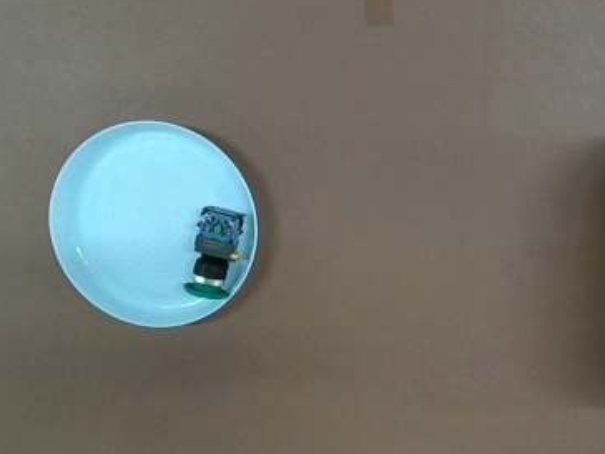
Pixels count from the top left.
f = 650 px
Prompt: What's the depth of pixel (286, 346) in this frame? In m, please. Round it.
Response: 0.61 m

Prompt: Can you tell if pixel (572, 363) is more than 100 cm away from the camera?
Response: no

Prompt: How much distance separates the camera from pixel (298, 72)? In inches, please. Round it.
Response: 23 in

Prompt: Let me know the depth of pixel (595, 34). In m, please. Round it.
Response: 0.53 m

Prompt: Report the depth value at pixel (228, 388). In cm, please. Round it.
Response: 63 cm

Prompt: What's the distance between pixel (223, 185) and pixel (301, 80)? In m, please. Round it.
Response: 0.12 m

